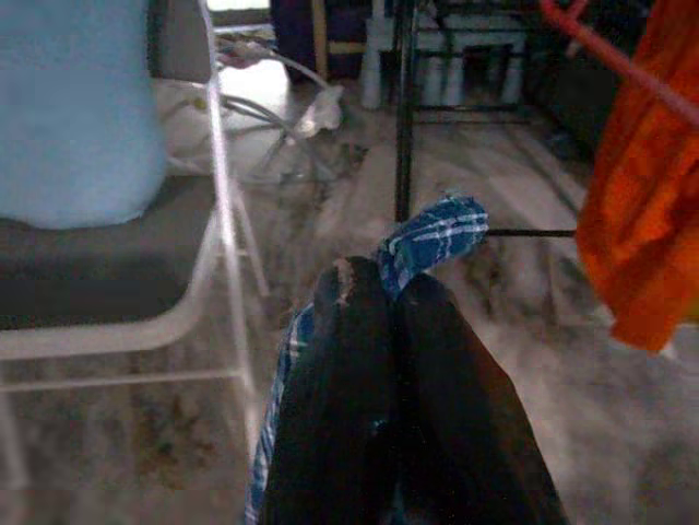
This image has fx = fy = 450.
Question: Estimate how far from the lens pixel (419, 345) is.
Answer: 6.8 centimetres or so.

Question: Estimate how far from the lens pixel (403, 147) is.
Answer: 100.4 centimetres or so.

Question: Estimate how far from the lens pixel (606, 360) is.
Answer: 93.4 centimetres or so.

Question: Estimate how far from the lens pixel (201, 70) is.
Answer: 59.9 centimetres or so.

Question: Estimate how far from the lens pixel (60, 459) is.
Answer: 77.7 centimetres or so.

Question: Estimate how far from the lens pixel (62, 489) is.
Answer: 74.2 centimetres or so.

